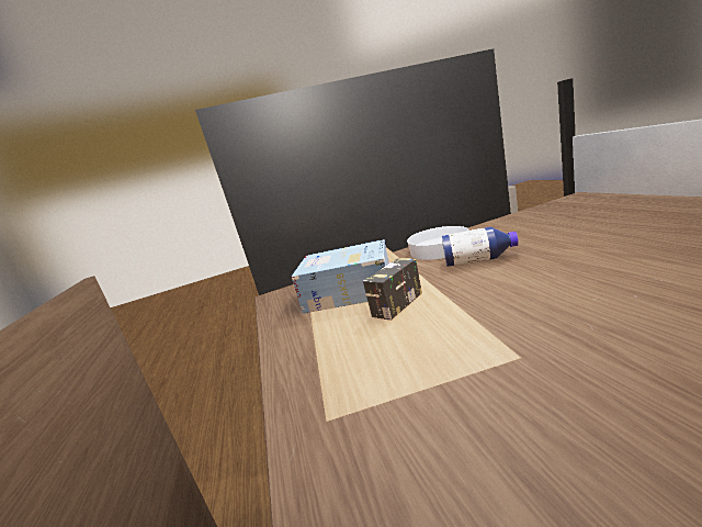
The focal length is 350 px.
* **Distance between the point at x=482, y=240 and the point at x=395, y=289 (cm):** 23.6
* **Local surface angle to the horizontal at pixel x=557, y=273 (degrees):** 0
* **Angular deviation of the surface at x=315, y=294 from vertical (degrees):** 0
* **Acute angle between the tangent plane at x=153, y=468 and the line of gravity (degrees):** 0
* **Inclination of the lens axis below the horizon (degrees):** 17
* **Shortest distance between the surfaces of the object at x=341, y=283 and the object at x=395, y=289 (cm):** 0.7
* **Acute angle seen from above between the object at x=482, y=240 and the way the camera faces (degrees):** 76
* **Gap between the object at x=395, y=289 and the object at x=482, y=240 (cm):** 10.8
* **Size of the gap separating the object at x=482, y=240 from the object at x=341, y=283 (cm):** 11.9
